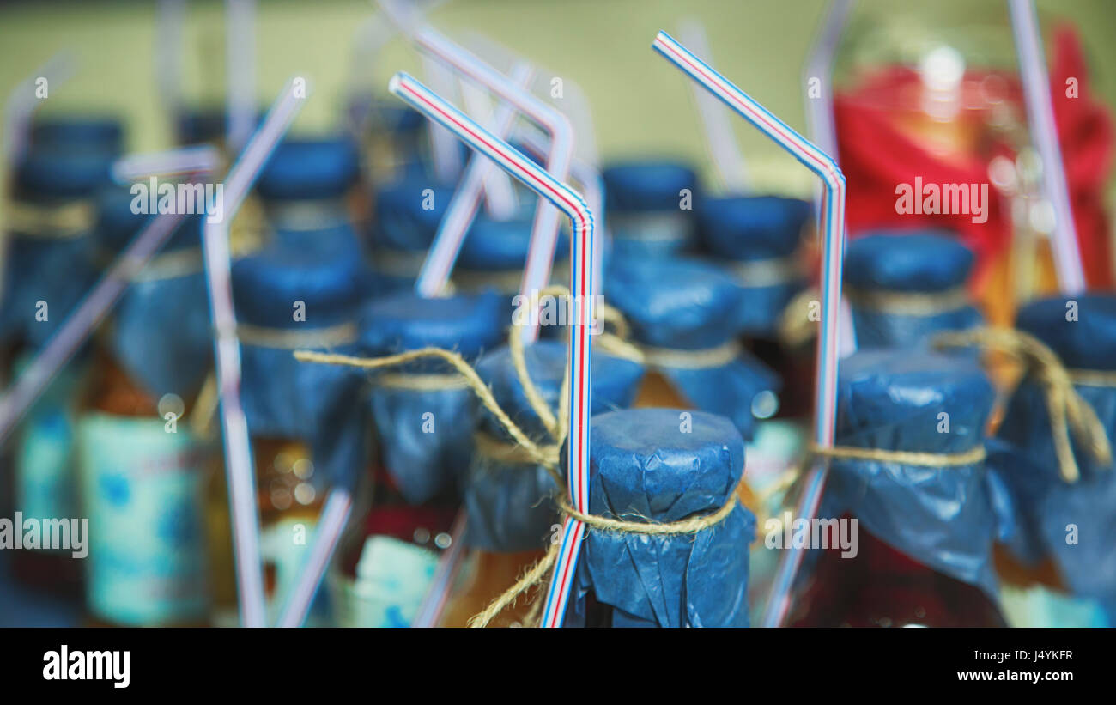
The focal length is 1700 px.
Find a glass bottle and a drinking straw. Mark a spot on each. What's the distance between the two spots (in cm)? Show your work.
Glass bottle: at (300, 396), depth ≈ 59.7 cm
Drinking straw: at (830, 268), depth ≈ 49.4 cm
Difference across the image ≈ 17.5 cm
Depth difference = 59.7 - 49.4 = 10.3 cm
Distance = √(difference across the image² + depth difference²) = √(17.5² + 10.3²) = 20.3 cm
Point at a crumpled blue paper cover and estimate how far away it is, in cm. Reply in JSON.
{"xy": [919, 493], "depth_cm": 50.4}
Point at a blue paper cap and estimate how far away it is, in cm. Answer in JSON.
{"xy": [550, 379], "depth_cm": 50.7}
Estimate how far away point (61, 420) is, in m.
0.737
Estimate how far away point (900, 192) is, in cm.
76.1
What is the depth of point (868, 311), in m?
0.636
